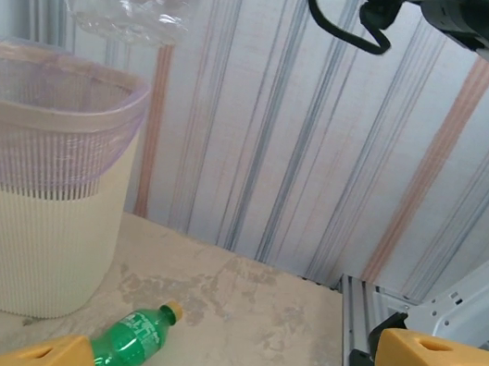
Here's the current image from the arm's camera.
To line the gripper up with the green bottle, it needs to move 116 millimetres to the left.
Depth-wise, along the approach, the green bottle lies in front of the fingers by 253 millimetres.
